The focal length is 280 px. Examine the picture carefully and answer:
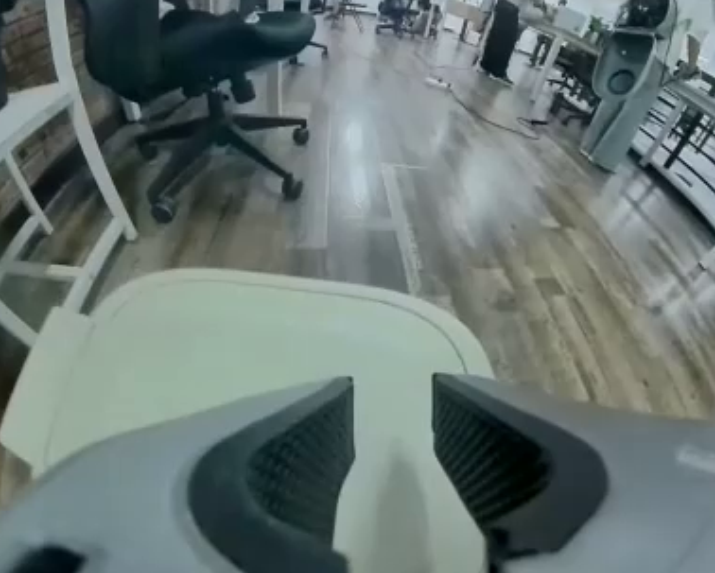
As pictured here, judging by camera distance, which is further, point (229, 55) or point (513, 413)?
point (229, 55)

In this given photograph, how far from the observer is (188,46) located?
16.52 inches

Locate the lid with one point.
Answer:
(244, 348)

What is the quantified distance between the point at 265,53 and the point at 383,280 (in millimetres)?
586

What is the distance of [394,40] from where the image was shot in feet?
9.450

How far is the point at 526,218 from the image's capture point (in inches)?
36.69

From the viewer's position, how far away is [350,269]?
0.711 metres

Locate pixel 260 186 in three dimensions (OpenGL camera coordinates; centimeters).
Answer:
(-31.7, 31.3, -85.5)

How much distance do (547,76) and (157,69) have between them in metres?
3.328

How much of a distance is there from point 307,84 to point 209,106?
3.282 feet

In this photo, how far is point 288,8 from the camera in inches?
56.87

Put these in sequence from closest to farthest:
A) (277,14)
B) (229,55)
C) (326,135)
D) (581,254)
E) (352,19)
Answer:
(229,55)
(277,14)
(581,254)
(326,135)
(352,19)

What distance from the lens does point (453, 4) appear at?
269.0cm

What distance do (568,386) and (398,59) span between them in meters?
2.880

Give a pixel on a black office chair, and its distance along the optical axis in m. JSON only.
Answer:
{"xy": [197, 46], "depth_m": 0.422}

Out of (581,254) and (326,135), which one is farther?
(326,135)

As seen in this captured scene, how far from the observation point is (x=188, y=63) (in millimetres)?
449

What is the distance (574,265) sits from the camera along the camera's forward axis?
817 mm

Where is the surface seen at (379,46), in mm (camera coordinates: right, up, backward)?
(192, 2632, -2460)
